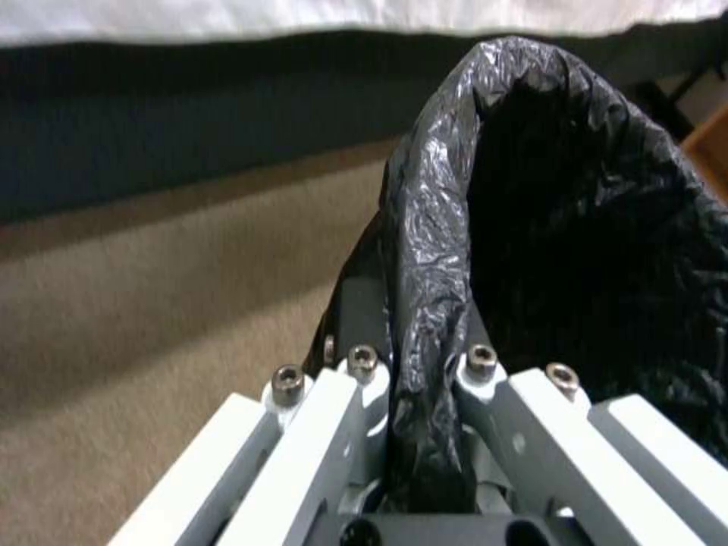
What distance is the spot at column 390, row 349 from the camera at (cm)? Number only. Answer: 10.0
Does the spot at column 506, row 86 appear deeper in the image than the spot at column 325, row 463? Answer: yes
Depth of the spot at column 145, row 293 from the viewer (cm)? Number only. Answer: 41.1
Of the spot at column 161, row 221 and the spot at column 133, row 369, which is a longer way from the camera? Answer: spot at column 161, row 221
